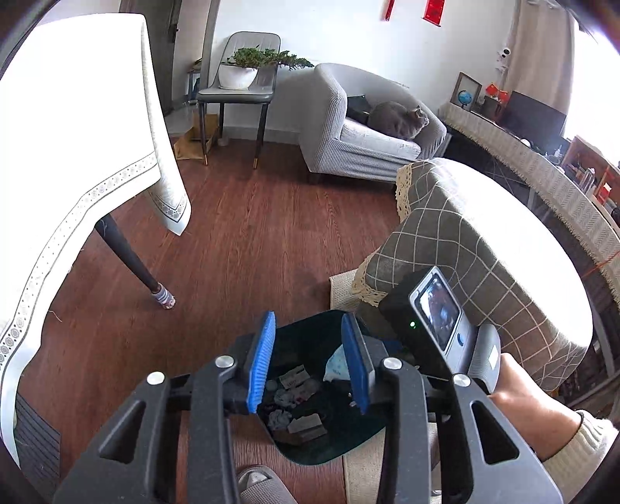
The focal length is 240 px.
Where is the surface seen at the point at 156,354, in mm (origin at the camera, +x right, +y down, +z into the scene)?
(-411, 263, 511)

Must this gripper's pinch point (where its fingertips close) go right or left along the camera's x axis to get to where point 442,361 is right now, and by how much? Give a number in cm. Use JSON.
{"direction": "right", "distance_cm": 9.1}

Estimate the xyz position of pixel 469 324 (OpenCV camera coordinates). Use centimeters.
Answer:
(13.8, 5.8, 16.4)

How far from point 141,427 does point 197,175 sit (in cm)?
129.5

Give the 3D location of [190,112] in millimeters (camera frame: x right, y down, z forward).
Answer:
(-1229, -1518, 1939)

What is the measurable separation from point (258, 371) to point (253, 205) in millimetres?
993

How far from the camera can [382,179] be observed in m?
1.189

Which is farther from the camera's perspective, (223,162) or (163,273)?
(223,162)

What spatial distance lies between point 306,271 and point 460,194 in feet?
1.935

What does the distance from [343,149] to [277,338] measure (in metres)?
0.925

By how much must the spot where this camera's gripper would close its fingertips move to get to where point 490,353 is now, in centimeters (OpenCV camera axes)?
(14.1, 4.0, 0.1)

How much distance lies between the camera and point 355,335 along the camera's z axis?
9.9 centimetres

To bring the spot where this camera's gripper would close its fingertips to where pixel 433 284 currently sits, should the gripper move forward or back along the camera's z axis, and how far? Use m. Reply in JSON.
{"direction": "forward", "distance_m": 0.039}

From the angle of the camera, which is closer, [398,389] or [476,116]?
[398,389]

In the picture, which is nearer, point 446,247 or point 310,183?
point 446,247

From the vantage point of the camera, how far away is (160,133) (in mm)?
293

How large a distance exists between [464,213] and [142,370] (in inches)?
29.95

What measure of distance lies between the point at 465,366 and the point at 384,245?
0.248 m

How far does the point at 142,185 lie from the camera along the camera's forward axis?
278mm

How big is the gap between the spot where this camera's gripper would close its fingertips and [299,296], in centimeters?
62.0

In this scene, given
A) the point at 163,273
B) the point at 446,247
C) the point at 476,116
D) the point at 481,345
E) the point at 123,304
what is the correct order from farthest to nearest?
the point at 476,116 → the point at 163,273 → the point at 123,304 → the point at 446,247 → the point at 481,345

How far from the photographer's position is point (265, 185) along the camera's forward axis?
1140 millimetres

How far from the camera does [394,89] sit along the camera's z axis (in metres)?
1.160

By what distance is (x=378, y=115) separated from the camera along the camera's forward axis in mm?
1003

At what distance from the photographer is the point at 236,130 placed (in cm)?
147.3

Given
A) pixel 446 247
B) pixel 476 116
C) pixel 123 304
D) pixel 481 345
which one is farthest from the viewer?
pixel 476 116

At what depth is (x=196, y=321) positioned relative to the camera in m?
0.608
